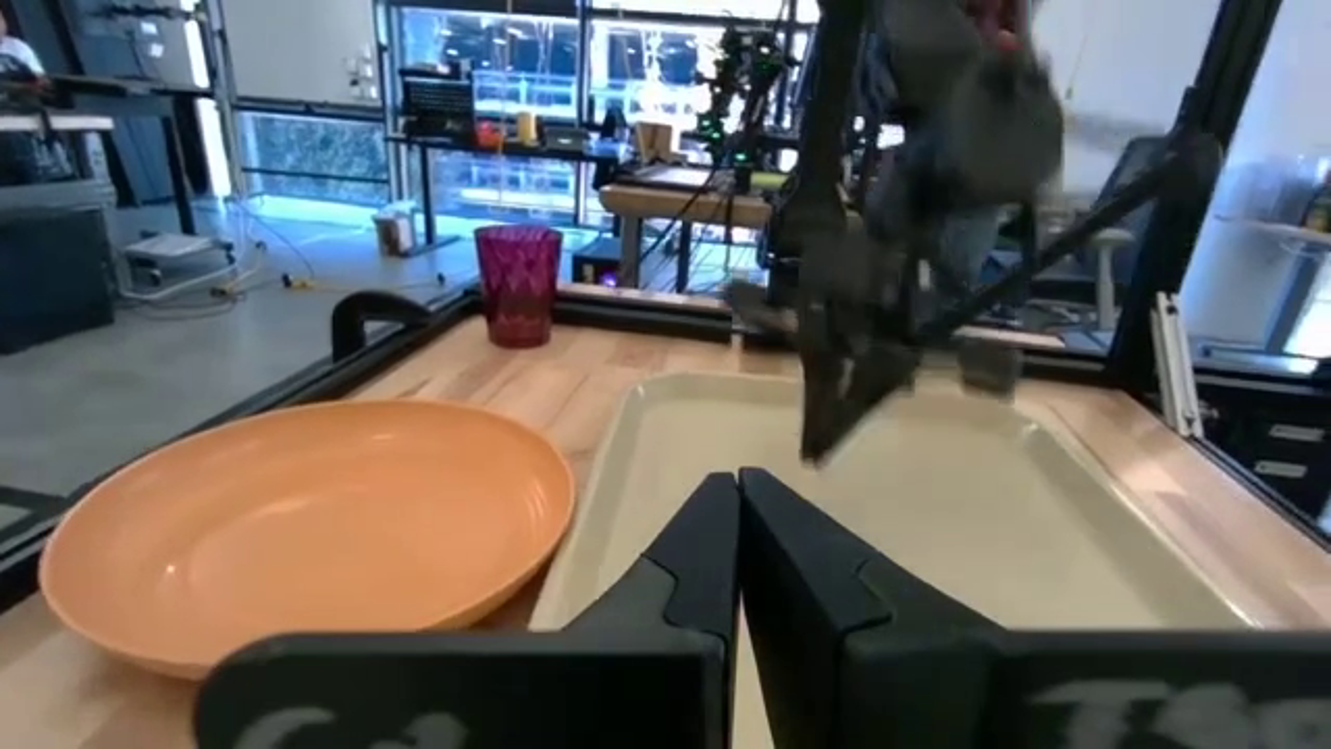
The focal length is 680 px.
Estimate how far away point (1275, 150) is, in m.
3.208
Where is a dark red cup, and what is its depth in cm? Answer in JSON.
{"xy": [514, 248], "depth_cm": 65.3}
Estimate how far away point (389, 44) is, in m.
4.042
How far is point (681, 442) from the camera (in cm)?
51.6
